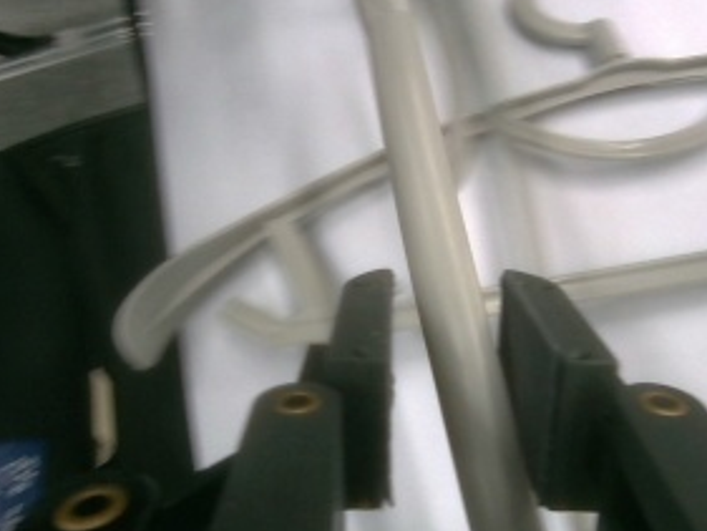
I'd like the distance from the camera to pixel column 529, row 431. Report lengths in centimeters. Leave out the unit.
8.2
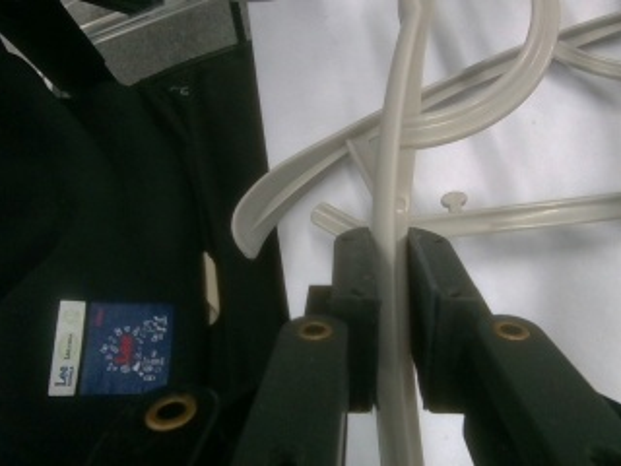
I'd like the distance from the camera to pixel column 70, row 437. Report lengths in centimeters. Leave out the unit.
23.6
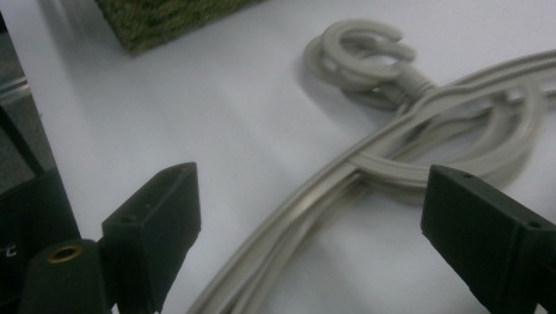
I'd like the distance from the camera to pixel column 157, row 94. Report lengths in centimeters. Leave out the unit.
21.5
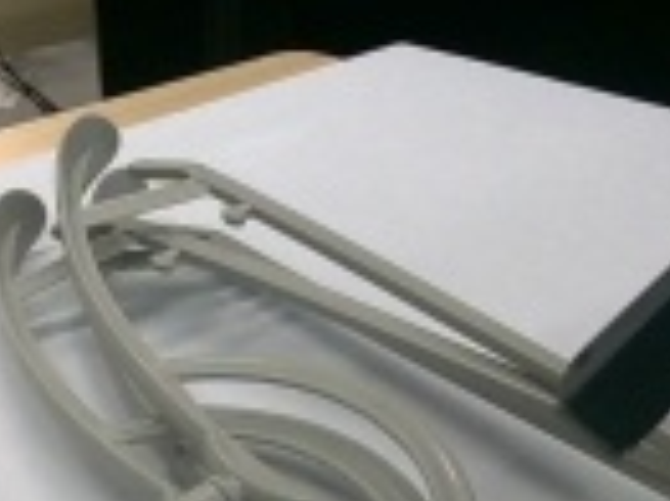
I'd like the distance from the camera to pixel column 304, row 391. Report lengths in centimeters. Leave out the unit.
36.4
